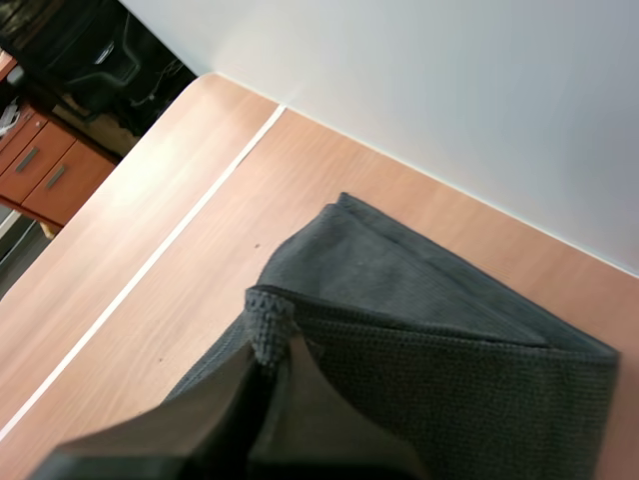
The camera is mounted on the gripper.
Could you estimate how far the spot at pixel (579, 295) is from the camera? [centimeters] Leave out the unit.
18.4
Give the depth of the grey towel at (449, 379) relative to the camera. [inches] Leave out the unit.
5.9
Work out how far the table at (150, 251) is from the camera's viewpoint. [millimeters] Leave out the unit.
397
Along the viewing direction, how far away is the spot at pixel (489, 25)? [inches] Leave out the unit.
4.3
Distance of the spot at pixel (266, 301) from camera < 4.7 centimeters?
Nope.
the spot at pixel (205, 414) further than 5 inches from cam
Nope.
